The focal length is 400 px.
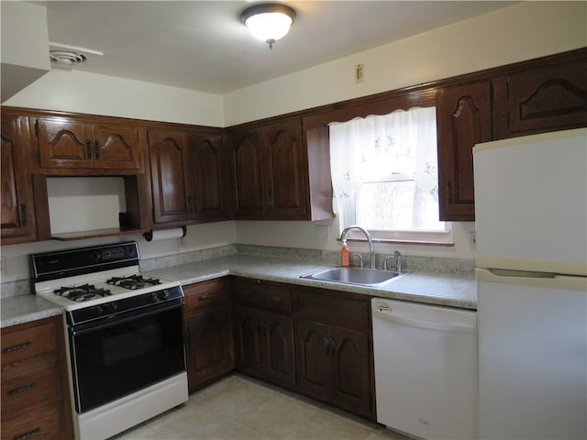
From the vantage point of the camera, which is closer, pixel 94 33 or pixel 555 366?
pixel 555 366

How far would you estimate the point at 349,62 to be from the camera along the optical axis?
283cm

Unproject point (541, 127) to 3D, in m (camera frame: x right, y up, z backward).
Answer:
(1.25, 0.46, -2.02)

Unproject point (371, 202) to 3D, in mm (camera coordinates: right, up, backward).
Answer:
(592, 137, -3078)

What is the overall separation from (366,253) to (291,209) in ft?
2.20

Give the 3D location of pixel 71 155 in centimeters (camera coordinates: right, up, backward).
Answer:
(-147, 43, -268)

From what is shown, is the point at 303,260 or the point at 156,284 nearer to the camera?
the point at 156,284

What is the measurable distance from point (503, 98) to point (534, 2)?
0.50m

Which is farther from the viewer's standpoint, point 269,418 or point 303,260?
point 303,260

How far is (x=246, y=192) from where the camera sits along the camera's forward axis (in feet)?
11.4

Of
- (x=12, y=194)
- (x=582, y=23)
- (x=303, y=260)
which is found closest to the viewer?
(x=582, y=23)

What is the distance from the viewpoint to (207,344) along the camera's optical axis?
3.08m

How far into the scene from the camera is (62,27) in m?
2.10

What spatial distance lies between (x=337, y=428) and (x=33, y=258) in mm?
2243

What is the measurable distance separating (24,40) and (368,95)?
194cm

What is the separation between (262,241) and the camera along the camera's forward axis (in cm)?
377

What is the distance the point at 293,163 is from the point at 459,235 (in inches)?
50.8

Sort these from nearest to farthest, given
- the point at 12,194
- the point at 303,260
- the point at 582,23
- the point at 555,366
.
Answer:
the point at 555,366 < the point at 582,23 < the point at 12,194 < the point at 303,260

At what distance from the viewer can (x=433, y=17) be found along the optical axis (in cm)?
225

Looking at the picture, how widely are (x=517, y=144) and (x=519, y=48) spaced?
0.84 metres

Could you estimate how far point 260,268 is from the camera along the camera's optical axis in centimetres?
316

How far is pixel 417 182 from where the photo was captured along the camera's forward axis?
2643mm

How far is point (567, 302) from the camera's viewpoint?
5.12 ft
